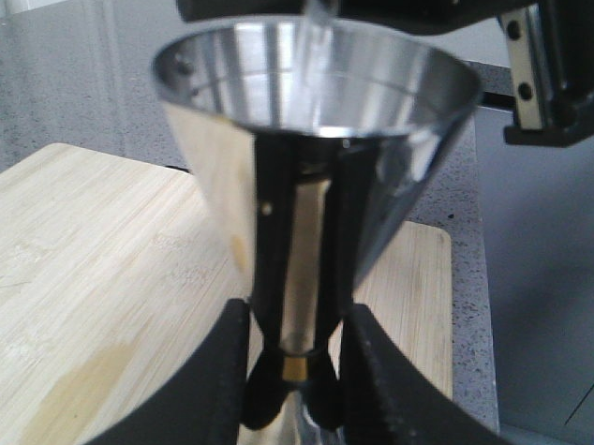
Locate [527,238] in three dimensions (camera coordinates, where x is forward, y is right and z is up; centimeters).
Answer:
(73.9, 36.6, -2.5)

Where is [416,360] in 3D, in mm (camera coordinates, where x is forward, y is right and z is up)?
(202, 51, -59)

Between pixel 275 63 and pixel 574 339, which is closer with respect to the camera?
pixel 275 63

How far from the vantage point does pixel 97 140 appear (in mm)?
373

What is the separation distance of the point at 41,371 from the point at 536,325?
835 mm

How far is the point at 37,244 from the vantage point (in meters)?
0.241

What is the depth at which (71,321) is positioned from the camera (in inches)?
8.04

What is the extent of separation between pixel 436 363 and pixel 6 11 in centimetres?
73.2

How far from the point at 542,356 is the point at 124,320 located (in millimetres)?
860

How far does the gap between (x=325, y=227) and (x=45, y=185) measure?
10.17 inches

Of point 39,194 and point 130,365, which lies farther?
point 39,194

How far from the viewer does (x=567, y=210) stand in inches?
27.15

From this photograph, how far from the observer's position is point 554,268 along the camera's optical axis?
0.751 metres

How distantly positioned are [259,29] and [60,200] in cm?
20.3

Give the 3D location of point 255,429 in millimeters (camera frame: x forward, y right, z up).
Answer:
(113, -10, -49)

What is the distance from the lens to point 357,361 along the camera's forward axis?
0.099 metres

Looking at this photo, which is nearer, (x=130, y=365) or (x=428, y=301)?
(x=130, y=365)

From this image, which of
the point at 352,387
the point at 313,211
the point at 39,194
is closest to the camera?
the point at 313,211

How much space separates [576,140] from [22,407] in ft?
0.648

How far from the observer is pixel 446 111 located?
11.8 centimetres

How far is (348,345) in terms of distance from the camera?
11.0cm

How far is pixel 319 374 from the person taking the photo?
0.111 metres

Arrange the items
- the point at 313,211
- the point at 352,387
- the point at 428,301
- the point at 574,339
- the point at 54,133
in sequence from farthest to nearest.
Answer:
the point at 574,339, the point at 54,133, the point at 428,301, the point at 352,387, the point at 313,211
